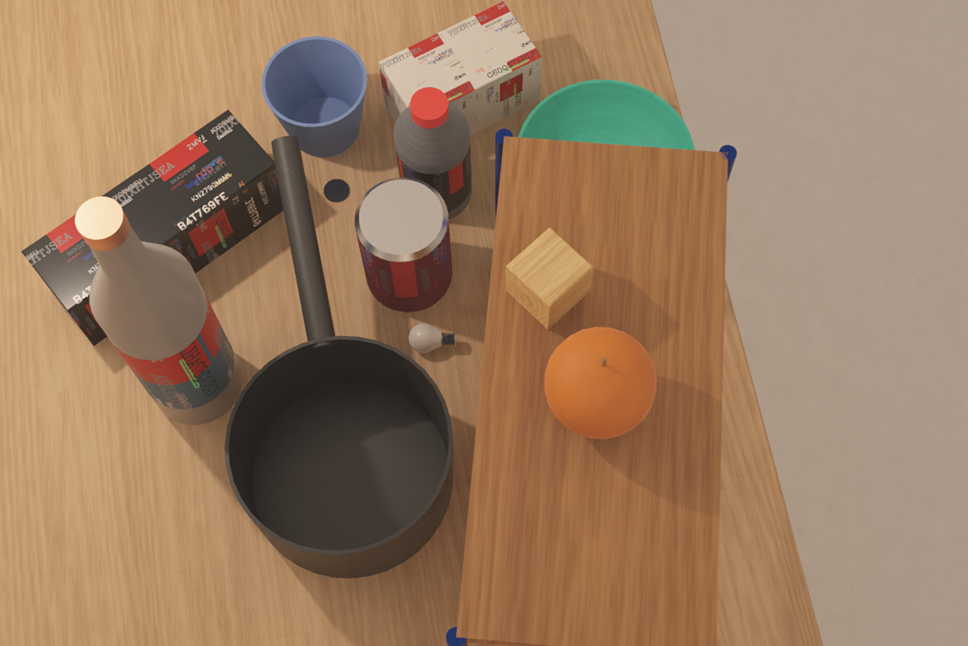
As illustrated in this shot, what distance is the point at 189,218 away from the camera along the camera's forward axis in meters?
1.10

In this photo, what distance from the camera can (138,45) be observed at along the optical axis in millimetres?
1259

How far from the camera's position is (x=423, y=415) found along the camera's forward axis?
3.657ft

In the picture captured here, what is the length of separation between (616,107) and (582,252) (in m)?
0.31

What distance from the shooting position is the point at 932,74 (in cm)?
199.5

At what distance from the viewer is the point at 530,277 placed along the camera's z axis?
0.88 m

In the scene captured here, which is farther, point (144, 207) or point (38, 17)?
point (38, 17)

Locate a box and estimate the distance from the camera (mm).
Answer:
[469, 69], 1161 mm

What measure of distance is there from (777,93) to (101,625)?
4.296 ft

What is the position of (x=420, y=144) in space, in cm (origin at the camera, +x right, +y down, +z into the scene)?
(-5.0, -14.2, 108.4)

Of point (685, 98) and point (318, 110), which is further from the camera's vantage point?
point (685, 98)

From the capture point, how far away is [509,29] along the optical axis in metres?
1.18

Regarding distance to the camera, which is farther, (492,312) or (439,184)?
(439,184)

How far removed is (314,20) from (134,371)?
416mm

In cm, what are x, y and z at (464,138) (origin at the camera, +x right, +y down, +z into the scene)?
(-1.6, -14.9, 109.8)

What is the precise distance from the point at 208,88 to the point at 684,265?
0.53 m

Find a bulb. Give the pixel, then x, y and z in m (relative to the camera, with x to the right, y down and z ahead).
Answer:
(429, 338), at (-0.045, 0.013, 1.120)

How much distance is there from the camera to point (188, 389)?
41.08 inches

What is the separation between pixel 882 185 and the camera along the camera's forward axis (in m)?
1.93
